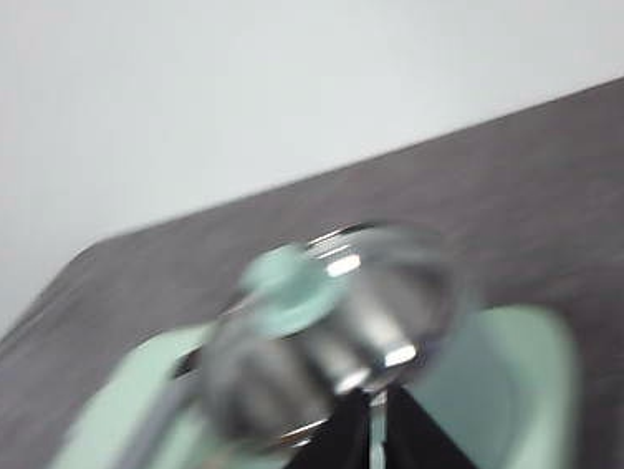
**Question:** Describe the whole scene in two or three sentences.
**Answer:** A shiny, rounded metal object with a pale green knob, resembling a pot lid, is seen above a pale green item on a dark grey surface. Black gripper fingers reach in from the bottom edge, and the background is plain and pale. The picture is tilted and blurred.

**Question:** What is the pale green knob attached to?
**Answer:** A shiny silver lid-like object

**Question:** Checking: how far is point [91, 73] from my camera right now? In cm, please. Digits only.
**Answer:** 95.1

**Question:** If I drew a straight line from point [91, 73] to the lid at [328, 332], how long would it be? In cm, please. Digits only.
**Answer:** 68.0

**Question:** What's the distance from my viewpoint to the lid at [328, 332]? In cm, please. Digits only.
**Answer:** 38.2

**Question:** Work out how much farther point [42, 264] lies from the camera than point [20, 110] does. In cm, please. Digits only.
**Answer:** 21.0

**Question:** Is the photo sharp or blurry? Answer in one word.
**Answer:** Blurry

